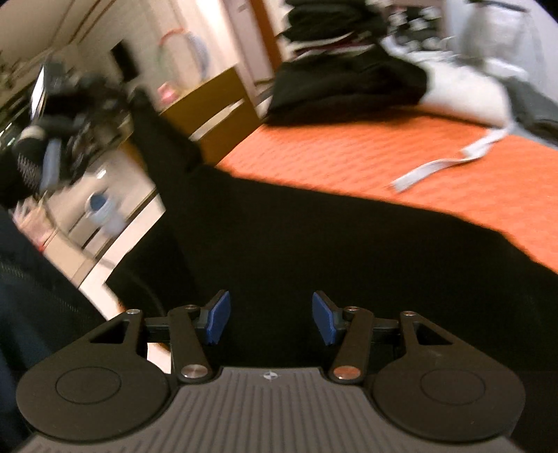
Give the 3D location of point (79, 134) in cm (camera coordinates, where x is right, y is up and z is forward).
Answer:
(-22.9, 11.8, 22.9)

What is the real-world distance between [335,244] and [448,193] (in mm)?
182

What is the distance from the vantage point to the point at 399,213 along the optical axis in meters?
0.257

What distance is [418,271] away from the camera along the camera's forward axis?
21.5 cm

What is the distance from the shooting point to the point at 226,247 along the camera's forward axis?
1.022ft

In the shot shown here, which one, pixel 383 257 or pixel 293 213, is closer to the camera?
pixel 383 257

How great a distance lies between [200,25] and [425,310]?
9.593 ft

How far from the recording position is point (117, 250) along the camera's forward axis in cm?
170.7

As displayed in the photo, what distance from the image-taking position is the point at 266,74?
3357mm

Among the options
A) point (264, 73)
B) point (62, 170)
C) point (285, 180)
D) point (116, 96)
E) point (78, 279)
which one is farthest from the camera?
point (264, 73)

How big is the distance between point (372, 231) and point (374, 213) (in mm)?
23

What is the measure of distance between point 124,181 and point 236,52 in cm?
192.4

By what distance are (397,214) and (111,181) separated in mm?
3364

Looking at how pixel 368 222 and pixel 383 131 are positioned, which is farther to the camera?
pixel 383 131

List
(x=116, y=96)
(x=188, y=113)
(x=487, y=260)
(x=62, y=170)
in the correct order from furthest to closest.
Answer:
(x=188, y=113), (x=116, y=96), (x=62, y=170), (x=487, y=260)

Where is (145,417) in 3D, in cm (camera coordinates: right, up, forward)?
(-2.6, -3.7, 3.8)

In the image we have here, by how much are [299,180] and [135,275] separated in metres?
0.277

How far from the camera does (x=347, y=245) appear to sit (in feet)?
0.859

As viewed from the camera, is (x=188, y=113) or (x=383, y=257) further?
(x=188, y=113)

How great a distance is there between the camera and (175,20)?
1.949m

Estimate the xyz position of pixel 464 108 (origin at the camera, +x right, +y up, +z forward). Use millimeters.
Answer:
(361, 235, 345)

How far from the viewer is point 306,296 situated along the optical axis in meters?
0.245

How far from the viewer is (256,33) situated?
2.867 metres
